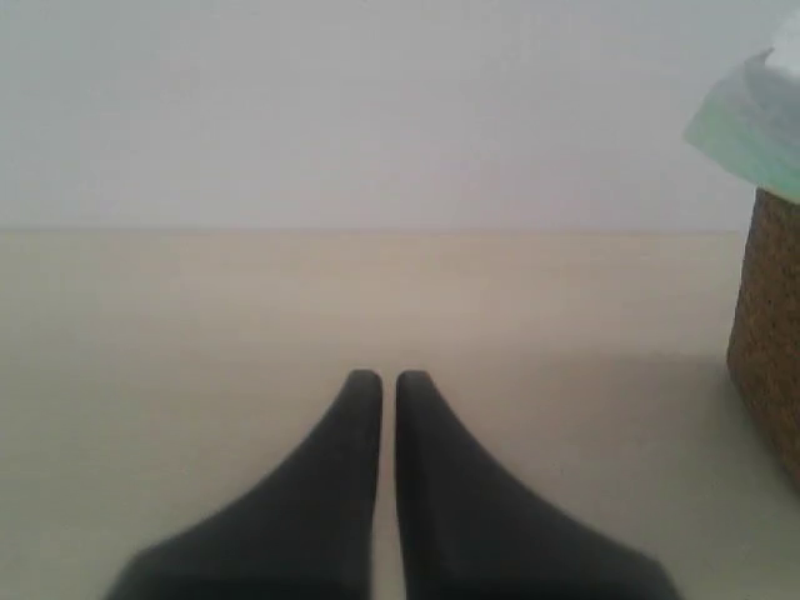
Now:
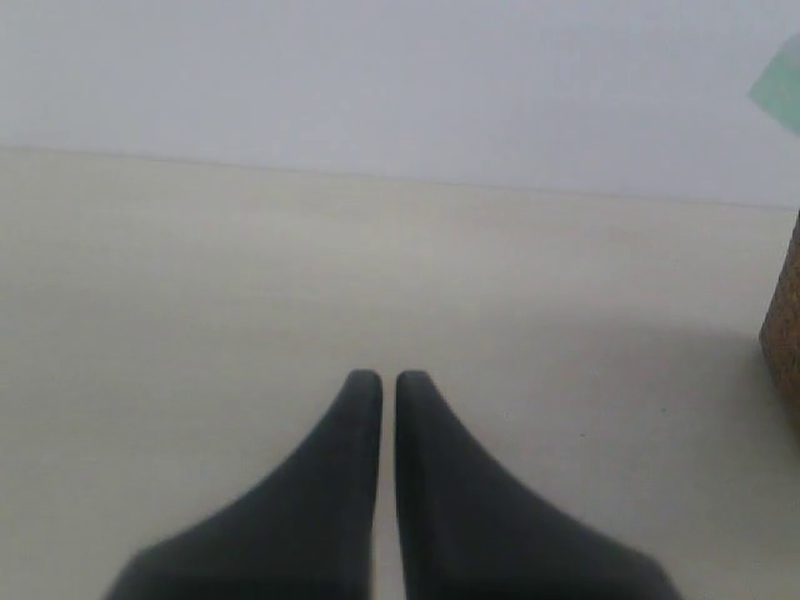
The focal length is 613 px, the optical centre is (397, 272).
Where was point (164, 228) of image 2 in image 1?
[138, 298]
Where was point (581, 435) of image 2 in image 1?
[562, 474]
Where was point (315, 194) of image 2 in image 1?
[287, 252]
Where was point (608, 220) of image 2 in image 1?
[574, 256]
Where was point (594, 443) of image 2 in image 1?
[575, 480]
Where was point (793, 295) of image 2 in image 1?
[749, 319]
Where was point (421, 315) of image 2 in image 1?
[398, 365]
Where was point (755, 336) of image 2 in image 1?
[723, 361]
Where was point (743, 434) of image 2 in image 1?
[718, 458]
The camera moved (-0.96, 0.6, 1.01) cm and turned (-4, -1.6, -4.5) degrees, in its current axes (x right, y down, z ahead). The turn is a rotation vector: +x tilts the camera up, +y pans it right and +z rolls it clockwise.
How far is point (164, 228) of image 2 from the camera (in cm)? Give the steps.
Same point in image 1: (138, 298)
Lens distortion: small
Without the rotation = (138, 298) rotated by (4, 1.6, 4.5) degrees = (158, 236)
Parallax in y = 236 - 228 = 8 px, too small to triangulate
Depth ≈ 57.2 cm
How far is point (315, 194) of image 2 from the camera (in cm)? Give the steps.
Same point in image 1: (287, 252)
Lens distortion: small
Without the rotation = (287, 252) rotated by (4, 1.6, 4.5) degrees = (308, 201)
Parallax in x = 308 - 315 = -7 px, too small to triangulate
Depth ≈ 65.1 cm
